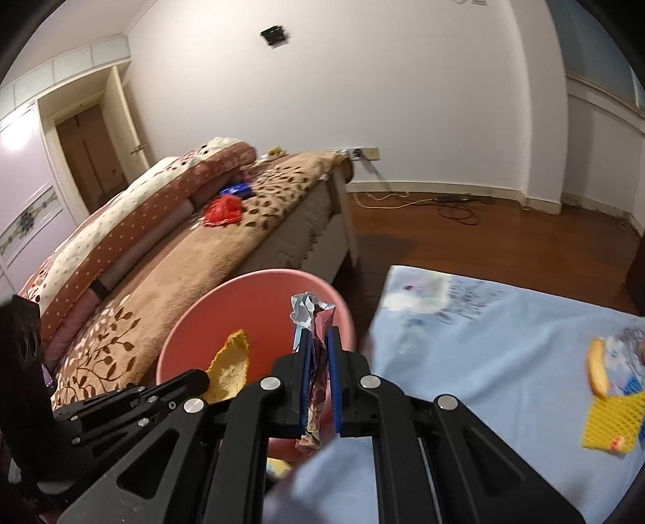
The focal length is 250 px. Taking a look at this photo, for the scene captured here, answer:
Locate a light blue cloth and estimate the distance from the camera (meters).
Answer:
(503, 355), 0.185 meters

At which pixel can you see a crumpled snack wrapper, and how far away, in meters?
[315,318], 0.133 meters

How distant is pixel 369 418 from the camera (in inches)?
2.58

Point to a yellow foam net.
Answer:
(612, 419)

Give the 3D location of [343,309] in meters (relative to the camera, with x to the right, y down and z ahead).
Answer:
(0.022, 0.035, 0.236)

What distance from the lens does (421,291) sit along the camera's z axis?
26.7 centimetres

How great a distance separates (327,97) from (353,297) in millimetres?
1285

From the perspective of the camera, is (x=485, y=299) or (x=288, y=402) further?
(x=485, y=299)

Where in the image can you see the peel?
[229,362]

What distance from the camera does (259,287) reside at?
326 mm

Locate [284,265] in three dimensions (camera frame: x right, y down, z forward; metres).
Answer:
(-0.092, -0.019, 0.620)

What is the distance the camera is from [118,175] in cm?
241.1

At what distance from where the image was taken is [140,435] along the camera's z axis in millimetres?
77

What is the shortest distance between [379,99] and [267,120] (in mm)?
839

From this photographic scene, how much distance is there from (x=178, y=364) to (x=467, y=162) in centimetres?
169.6

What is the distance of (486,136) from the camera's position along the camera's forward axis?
1082 mm

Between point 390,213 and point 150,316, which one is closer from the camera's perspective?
point 150,316

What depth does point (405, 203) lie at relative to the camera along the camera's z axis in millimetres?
1447

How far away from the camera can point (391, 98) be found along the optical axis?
118.6cm

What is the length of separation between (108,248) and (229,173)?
448mm

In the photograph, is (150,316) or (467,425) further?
(150,316)
